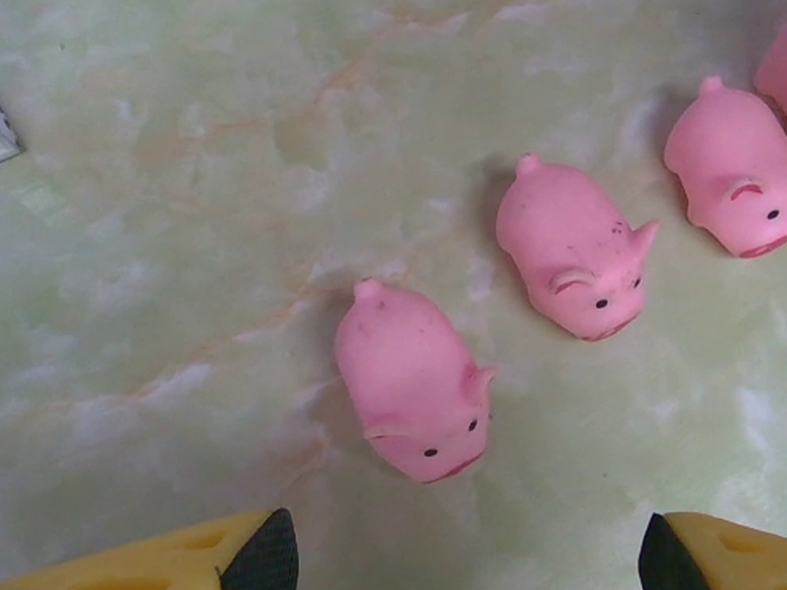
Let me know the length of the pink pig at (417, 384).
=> About 4.6 cm
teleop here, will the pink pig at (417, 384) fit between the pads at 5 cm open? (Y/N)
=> Y
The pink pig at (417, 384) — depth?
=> About 13.9 cm
